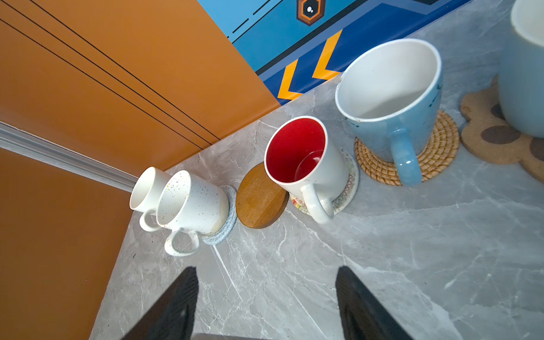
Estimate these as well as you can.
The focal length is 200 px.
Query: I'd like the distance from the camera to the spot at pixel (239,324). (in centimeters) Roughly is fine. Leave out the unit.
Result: 28
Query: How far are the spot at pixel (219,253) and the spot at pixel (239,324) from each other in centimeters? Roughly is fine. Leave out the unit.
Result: 11
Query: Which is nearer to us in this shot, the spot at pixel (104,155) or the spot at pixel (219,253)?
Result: spot at pixel (219,253)
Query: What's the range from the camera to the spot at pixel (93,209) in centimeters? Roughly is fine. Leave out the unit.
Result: 61
